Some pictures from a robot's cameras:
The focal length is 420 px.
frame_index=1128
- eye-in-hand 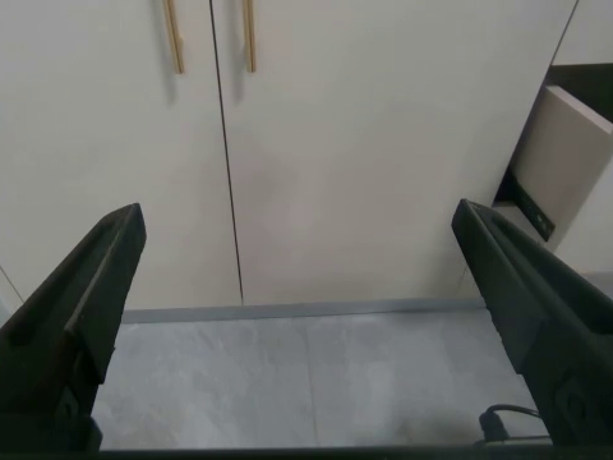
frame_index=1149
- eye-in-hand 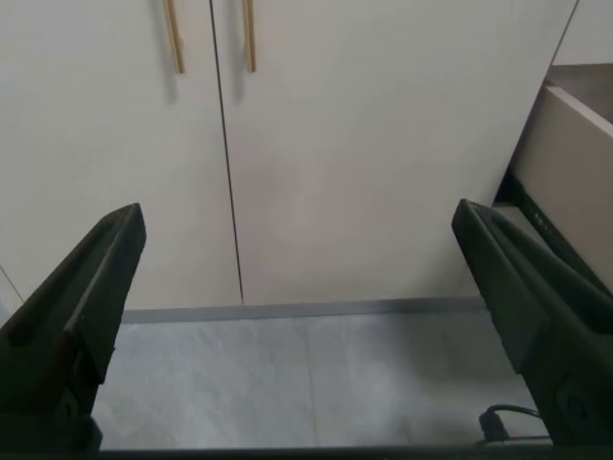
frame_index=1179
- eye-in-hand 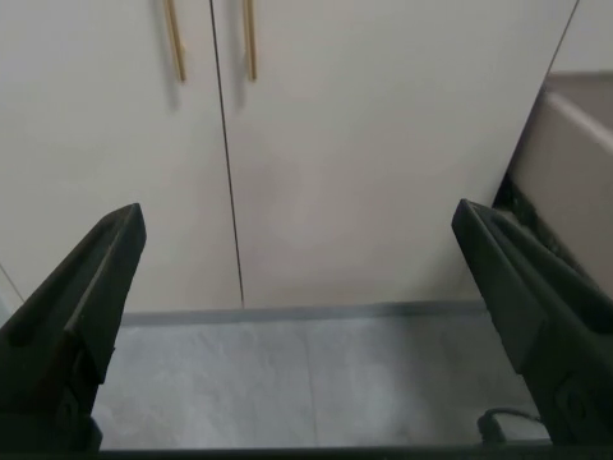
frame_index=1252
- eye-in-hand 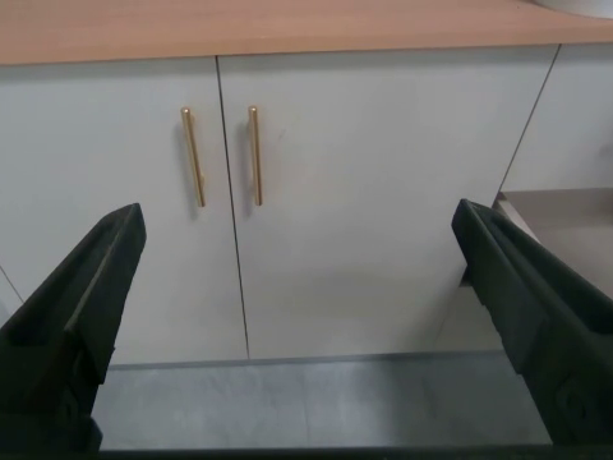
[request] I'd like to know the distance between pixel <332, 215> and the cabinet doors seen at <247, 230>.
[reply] about 130mm
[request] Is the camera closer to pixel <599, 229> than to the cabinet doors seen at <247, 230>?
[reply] no
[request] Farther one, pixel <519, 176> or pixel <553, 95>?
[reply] pixel <519, 176>
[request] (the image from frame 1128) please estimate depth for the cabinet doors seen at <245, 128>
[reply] about 517mm
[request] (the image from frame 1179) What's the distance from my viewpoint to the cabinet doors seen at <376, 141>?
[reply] about 551mm
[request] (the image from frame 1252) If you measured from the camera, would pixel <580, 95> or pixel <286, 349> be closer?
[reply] pixel <580, 95>
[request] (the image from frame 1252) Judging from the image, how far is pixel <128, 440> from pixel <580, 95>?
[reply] about 972mm
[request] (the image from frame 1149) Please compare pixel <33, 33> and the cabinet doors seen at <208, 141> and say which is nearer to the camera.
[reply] pixel <33, 33>
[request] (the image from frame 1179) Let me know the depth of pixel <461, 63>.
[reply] about 498mm
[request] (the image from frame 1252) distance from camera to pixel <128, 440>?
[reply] about 818mm
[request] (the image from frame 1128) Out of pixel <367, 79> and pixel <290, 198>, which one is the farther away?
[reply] pixel <290, 198>
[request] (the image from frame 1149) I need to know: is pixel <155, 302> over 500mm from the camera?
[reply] yes
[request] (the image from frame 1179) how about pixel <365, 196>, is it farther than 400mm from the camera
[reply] yes
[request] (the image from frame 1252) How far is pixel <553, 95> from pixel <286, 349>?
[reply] about 624mm
